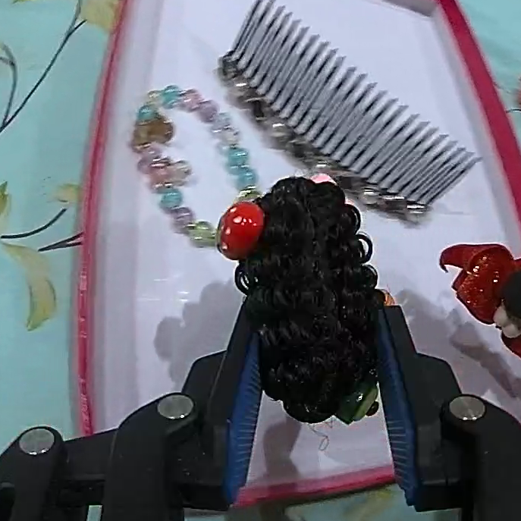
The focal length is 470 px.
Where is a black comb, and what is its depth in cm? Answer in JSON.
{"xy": [318, 107], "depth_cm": 20.4}
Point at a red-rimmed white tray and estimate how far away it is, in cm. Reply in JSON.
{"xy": [158, 302], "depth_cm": 15.6}
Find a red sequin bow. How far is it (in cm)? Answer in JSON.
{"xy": [487, 265], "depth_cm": 17.3}
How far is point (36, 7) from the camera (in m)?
0.19
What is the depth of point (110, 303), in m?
0.15
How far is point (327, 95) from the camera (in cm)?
20.0
